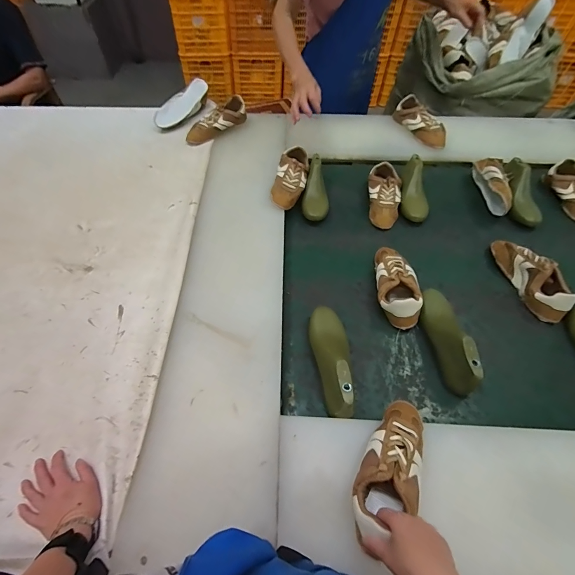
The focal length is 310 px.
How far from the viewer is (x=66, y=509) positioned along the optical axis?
1.360 ft

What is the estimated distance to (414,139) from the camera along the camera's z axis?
3.604ft

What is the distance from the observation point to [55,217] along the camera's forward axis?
0.79 m

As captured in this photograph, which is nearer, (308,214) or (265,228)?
(265,228)

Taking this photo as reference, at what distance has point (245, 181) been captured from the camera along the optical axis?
89.9cm

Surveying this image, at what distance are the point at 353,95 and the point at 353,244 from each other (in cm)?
72.7

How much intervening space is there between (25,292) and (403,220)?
3.263 ft

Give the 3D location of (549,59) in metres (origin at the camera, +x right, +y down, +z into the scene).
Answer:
(0.923, -0.801, 1.234)

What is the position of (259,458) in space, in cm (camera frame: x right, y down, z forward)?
(-4.8, 29.0, 49.8)

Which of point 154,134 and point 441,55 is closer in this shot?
point 154,134

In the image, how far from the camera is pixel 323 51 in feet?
3.72

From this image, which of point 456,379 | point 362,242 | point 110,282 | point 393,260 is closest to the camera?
point 456,379

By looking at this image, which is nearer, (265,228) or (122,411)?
(122,411)

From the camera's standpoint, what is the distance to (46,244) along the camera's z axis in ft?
2.51

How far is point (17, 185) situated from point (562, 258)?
1554mm

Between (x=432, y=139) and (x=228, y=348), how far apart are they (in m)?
0.97

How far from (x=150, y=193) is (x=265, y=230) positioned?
362 mm

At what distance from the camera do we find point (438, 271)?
0.82m

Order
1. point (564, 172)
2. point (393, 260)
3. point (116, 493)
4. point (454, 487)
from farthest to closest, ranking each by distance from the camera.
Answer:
point (564, 172)
point (393, 260)
point (454, 487)
point (116, 493)

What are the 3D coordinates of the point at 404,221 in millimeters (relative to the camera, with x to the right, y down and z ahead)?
(333, -185, 932)

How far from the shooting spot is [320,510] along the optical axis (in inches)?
17.68

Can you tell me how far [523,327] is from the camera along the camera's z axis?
73.2 cm

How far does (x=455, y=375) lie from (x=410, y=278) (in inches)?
9.21
